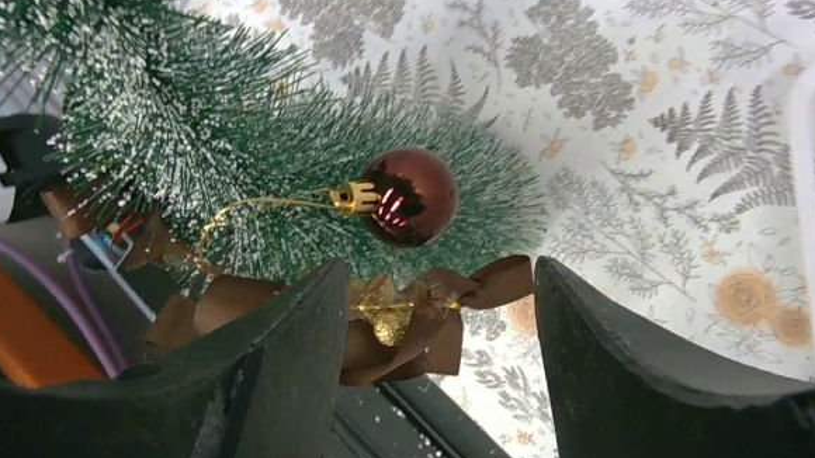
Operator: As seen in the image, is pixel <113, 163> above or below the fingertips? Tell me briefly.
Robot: Pixel <113, 163> appears above the fingertips in the image.
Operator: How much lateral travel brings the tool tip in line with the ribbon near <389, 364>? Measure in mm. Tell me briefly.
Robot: Should be 17 mm to the left.
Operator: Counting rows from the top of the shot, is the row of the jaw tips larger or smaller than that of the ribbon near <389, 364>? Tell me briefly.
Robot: The row number is smaller for the jaw tips.
